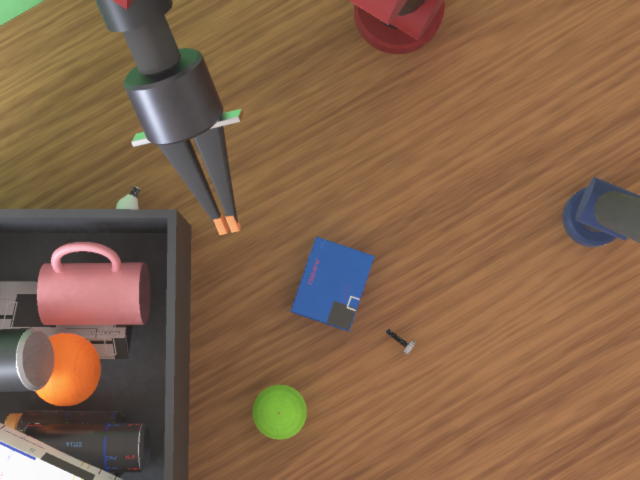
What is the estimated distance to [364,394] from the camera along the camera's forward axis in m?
1.54

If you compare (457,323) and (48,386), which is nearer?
(48,386)

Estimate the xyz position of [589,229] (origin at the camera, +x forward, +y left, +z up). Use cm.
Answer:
(152.5, -31.4, 1.2)

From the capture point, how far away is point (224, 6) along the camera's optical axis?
5.204ft

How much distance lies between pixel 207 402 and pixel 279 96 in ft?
1.23

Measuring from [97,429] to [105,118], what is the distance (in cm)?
38.6

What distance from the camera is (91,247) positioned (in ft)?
4.65

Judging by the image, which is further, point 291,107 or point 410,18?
point 291,107

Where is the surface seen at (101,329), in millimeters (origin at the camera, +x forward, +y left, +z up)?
(1472, 246, -101)

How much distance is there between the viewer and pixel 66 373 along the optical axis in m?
1.40

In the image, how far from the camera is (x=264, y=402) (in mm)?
1491

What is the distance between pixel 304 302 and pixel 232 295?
9.1cm

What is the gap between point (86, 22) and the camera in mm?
1584

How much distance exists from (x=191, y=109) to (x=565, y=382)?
0.61 metres

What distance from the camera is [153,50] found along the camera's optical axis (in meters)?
1.18

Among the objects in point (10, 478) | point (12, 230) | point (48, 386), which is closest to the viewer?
point (10, 478)

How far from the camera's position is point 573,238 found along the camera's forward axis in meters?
1.55
